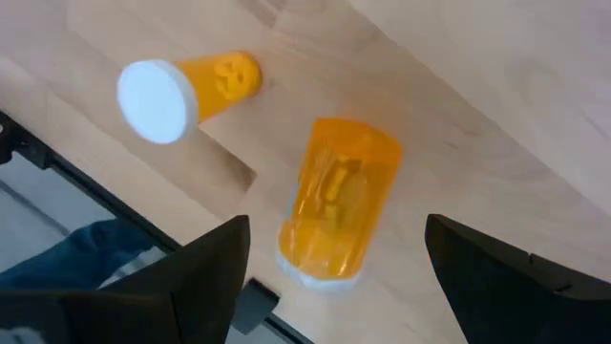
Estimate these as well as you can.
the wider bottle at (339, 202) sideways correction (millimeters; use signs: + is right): 3
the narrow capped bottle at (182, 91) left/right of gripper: left
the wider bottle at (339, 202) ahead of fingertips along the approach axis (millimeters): 17
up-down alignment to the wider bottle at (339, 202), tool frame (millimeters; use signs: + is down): -1
